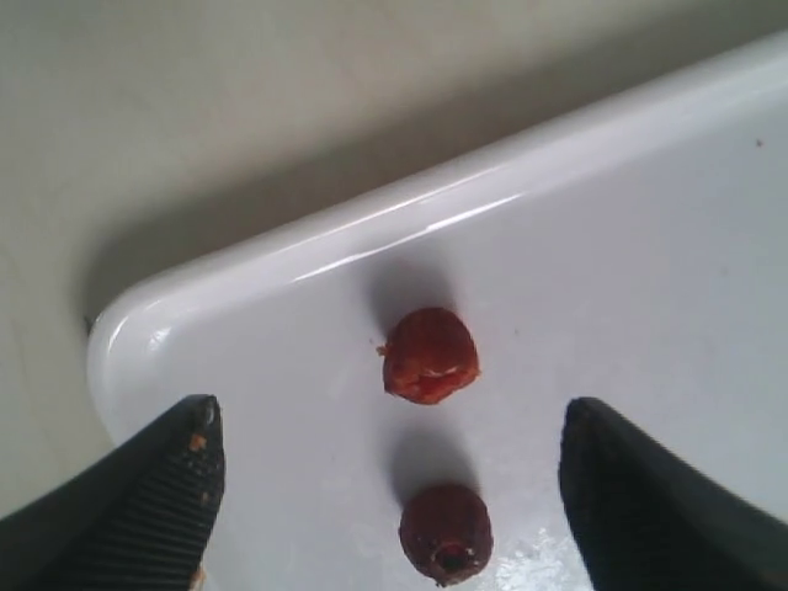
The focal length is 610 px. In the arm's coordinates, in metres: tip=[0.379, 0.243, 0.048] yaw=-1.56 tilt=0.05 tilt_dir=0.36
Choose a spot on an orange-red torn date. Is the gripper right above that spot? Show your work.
Orange-red torn date: at (429, 353)
Where the gripper would land: (390, 324)
Error right in the picture ≈ 0.011 m
Error up in the picture ≈ -0.003 m
Picture right, in the arm's axes = (cos(yaw), sin(yaw)) = (cos(-1.56), sin(-1.56)) = (0.011, -1.000)
Picture up, in the arm's axes = (-sin(yaw), cos(yaw)) = (1.000, 0.011)
Move = error right × picture right + error up × picture up = 0.011 × (0.011, -1.000) + (-0.003) × (1.000, 0.011) = (-0.003, -0.011) m
Goal = tip + move = (0.379, 0.243) + (-0.003, -0.011) = (0.376, 0.232) m
Length of the move = √((-0.003)² + (-0.011)²) = 0.011 m
Lined up (within 0.02 m)? 0.011 < 0.02, so yes
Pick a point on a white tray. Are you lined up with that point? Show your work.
White tray: at (640, 198)
Where the gripper would land: (390, 324)
Error right in the picture ≈ 0.069 m
Error up in the picture ≈ 0.036 m
Picture right, in the arm's axes = (cos(yaw), sin(yaw)) = (cos(-1.56), sin(-1.56)) = (0.011, -1.000)
Picture up, in the arm's axes = (-sin(yaw), cos(yaw)) = (1.000, 0.011)
Move = error right × picture right + error up × picture up = 0.069 × (0.011, -1.000) + 0.036 × (1.000, 0.011) = (0.037, -0.069) m
Goal = tip + move = (0.379, 0.243) + (0.037, -0.069) = (0.416, 0.174) m
Length of the move = √(0.037² + (-0.069)²) = 0.078 m
Lined up (within 0.02 m)? 0.078 ≥ 0.02, so no
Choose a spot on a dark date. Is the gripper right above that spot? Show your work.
Dark date: at (446, 533)
Where the gripper would land: (390, 324)
Error right in the picture ≈ 0.018 m
Error up in the picture ≈ -0.060 m
Picture right, in the arm's axes = (cos(yaw), sin(yaw)) = (cos(-1.56), sin(-1.56)) = (0.011, -1.000)
Picture up, in the arm's axes = (-sin(yaw), cos(yaw)) = (1.000, 0.011)
Move = error right × picture right + error up × picture up = 0.018 × (0.011, -1.000) + (-0.060) × (1.000, 0.011) = (-0.060, -0.019) m
Goal = tip + move = (0.379, 0.243) + (-0.060, -0.019) = (0.319, 0.224) m
Length of the move = √((-0.060)² + (-0.019)²) = 0.063 m
Lined up (within 0.02 m)? 0.063 ≥ 0.02, so no
